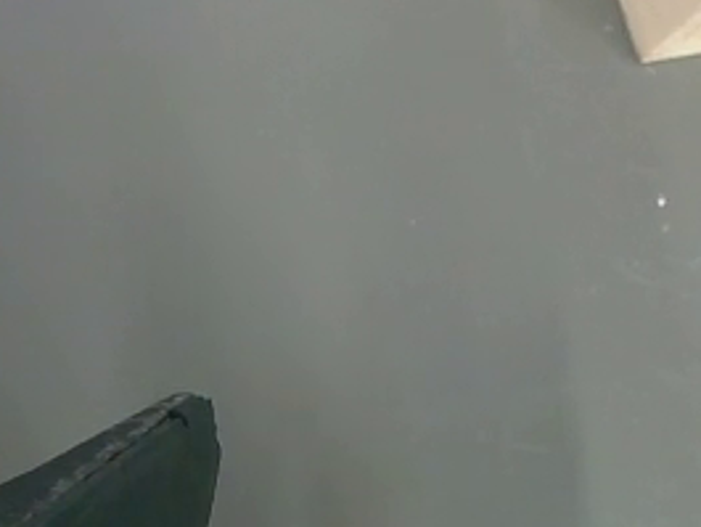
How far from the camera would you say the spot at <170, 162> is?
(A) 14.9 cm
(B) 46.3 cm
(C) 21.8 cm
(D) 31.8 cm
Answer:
C
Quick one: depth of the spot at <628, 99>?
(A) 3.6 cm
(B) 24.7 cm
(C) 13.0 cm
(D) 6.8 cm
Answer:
B
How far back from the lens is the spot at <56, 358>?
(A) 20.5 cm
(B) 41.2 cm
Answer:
A
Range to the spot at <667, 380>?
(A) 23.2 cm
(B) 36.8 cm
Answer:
A
